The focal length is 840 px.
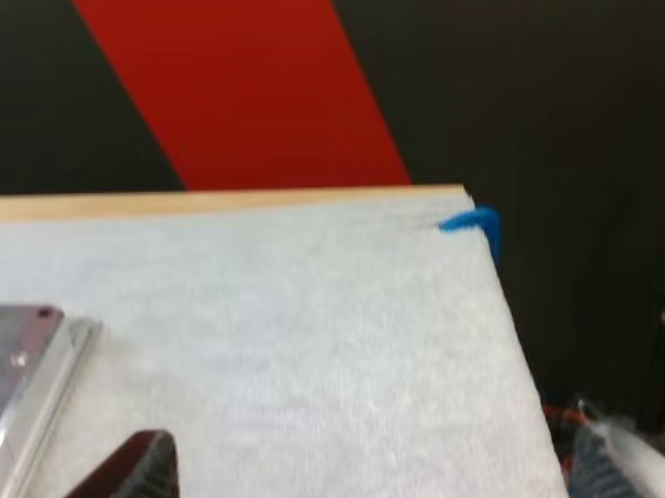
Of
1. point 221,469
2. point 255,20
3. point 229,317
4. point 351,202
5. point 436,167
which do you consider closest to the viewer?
point 221,469

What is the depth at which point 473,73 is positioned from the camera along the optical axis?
1055 millimetres

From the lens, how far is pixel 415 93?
106.8 centimetres

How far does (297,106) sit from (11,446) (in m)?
0.680

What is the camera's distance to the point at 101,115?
108.0 centimetres

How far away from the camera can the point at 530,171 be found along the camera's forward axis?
3.725 feet

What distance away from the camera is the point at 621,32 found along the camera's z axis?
3.365 ft

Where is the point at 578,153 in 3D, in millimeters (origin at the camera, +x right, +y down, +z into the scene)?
(327, -127, 1121)

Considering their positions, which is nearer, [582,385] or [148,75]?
[148,75]

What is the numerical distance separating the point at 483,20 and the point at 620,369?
2.062 feet

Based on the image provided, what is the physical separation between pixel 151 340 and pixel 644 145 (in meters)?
0.761

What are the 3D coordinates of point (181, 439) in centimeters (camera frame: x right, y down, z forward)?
(-9.7, 12.2, 54.0)

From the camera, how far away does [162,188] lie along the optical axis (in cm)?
114.1

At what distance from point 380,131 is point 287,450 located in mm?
638

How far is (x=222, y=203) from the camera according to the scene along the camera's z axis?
0.798 m

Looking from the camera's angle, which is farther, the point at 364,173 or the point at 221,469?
the point at 364,173

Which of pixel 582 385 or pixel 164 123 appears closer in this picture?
pixel 164 123

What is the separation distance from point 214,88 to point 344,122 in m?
0.171

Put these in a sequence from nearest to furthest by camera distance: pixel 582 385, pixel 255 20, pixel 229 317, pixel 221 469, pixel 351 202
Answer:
pixel 221 469 → pixel 229 317 → pixel 351 202 → pixel 255 20 → pixel 582 385

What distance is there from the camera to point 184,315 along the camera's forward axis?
649 millimetres

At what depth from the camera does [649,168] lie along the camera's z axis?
1.133 meters

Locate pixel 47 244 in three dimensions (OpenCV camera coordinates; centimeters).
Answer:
(-24.9, -0.4, 73.9)

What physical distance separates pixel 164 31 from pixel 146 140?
0.151 m
